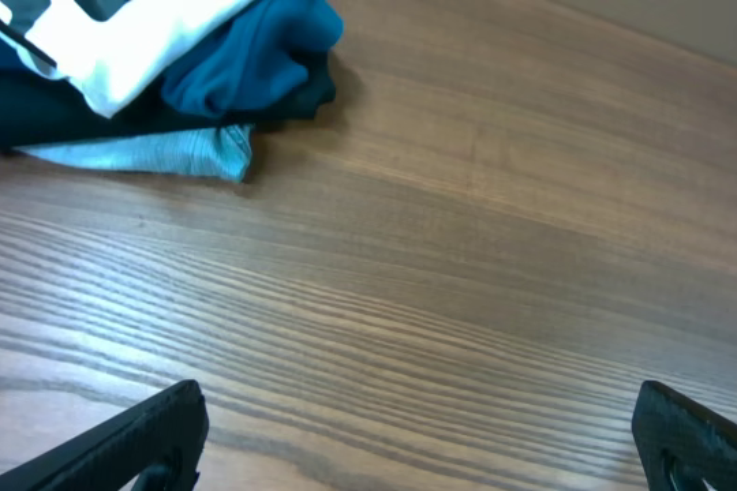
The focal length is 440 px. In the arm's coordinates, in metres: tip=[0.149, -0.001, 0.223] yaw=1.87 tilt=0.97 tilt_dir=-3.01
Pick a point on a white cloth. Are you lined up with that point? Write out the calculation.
White cloth: at (112, 53)
Where the gripper would land if lowered vertically: (338, 455)
Gap right in the picture: about -0.172 m
Gap up in the picture: about 0.220 m
Picture right, in the arm's axes = (cos(yaw), sin(yaw)) = (cos(1.87), sin(1.87)) = (-0.295, 0.956)
Picture up, in the arm's axes = (-sin(yaw), cos(yaw)) = (-0.956, -0.295)
Move = gap right * picture right + gap up * picture up = -0.172 * (-0.295, 0.956) + 0.220 * (-0.956, -0.295) = (-0.160, -0.229) m
New position = tip + move = (0.149, -0.001) + (-0.160, -0.229) = (-0.011, -0.230) m
Distance to move = sqrt((-0.160)^2 + (-0.229)^2) = 0.279 m
Lined up (within 0.02 m)? 0.279 >= 0.02, so no
